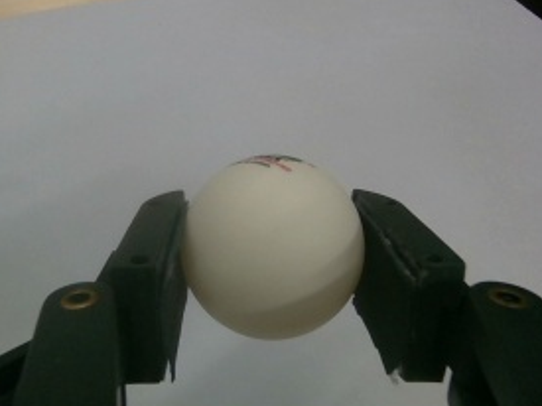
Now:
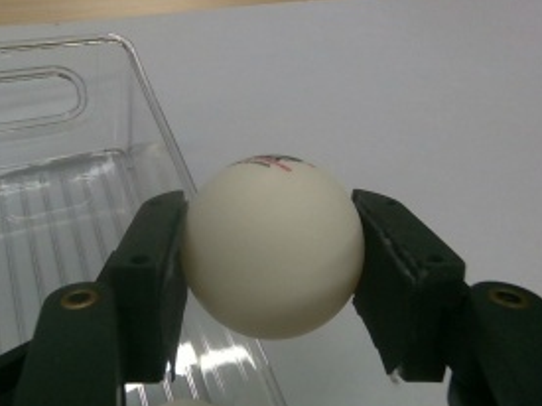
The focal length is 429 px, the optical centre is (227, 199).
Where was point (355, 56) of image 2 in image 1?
[197, 51]
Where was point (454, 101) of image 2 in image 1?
[304, 91]
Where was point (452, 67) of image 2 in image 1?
[303, 53]
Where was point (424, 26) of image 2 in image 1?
[274, 10]
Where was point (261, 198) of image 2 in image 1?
moved
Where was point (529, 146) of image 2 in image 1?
[380, 131]
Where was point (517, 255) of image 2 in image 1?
hidden
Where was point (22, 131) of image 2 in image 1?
out of view
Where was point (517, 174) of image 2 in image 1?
[368, 163]
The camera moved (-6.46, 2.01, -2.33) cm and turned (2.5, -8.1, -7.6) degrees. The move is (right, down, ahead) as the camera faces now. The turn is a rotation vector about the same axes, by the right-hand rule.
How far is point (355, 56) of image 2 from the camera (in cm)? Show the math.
Match in image 1: (197, 51)
Lens distortion: small
Corrected for the turn = (197, 51) rotated by (-2.5, 8.1, 7.6) degrees = (276, 73)
Shift in x = 276 - 355 = -79 px
Pixels from centre = 276 - 227 = 49 px
Depth = (focal length × move right - pixels from centre × move ahead) / shift = (429 × (-6.46) - 49 × (-2.33)) / (-79) = (-2771.34 - (-114.17)) / (-79) = -2657.17 / (-79) = 33.6 cm
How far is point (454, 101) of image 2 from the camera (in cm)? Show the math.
Match in image 1: (304, 91)
Lens distortion: small
Corrected for the turn = (304, 91) rotated by (-2.5, 8.1, 7.6) degrees = (380, 122)
Shift in x = 380 - 454 = -74 px
Pixels from centre = 380 - 227 = 153 px
Depth = (focal length × move right - pixels from centre × move ahead) / shift = (429 × (-6.46) - 153 × (-2.33)) / (-74) = (-2771.34 - (-356.49)) / (-74) = -2414.85 / (-74) = 32.6 cm
